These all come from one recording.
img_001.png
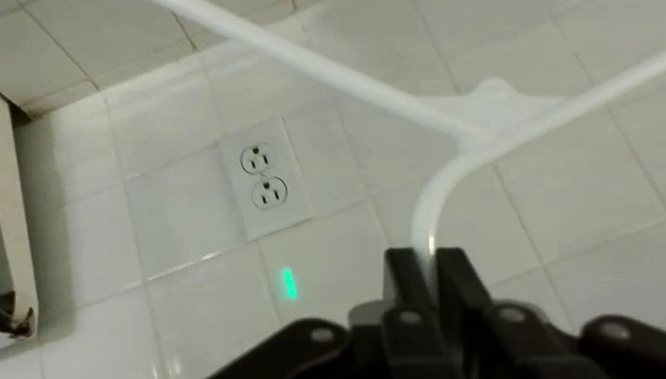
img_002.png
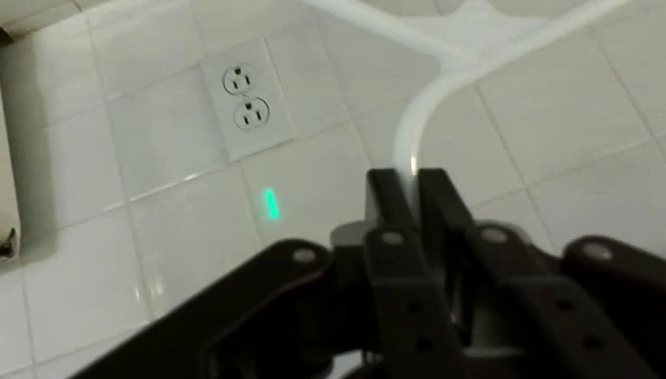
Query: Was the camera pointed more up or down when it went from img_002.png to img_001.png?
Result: Up.
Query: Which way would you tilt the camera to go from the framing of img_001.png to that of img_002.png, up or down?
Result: Down.
